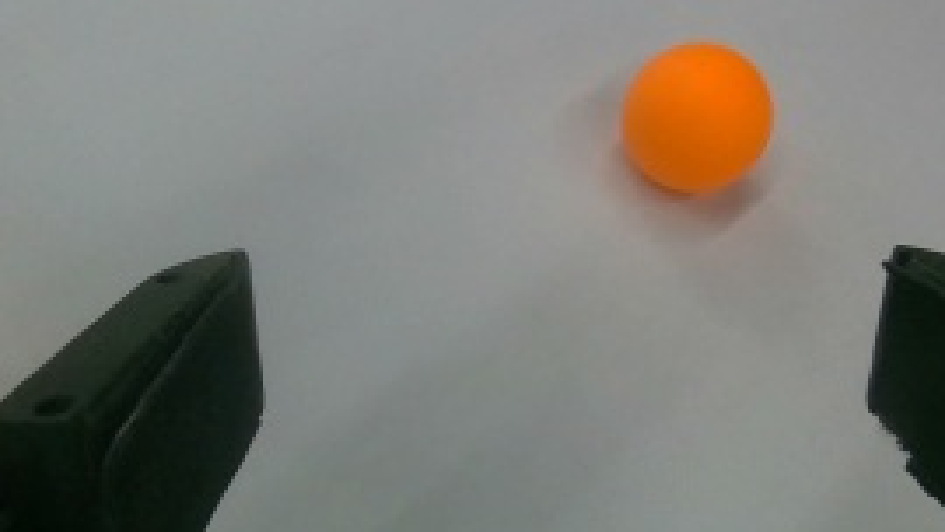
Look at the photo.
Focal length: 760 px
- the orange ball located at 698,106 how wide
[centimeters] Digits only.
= 3.7
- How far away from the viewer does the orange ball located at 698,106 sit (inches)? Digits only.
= 7.5
